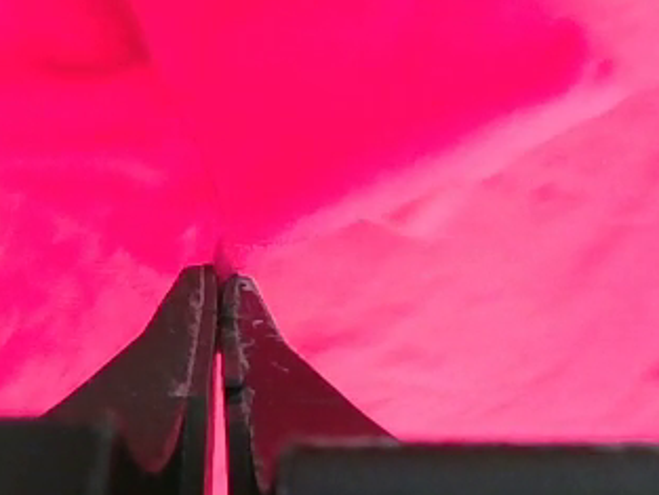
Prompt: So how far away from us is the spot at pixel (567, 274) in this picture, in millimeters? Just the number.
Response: 370

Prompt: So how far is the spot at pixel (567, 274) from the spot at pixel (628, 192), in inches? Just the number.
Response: 1.7

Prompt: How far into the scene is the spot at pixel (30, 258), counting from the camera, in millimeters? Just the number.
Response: 252

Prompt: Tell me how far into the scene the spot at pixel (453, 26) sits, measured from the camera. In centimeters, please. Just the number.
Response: 28.6

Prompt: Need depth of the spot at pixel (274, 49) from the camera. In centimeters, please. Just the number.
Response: 25.9

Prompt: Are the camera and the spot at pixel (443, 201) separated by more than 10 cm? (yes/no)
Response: yes

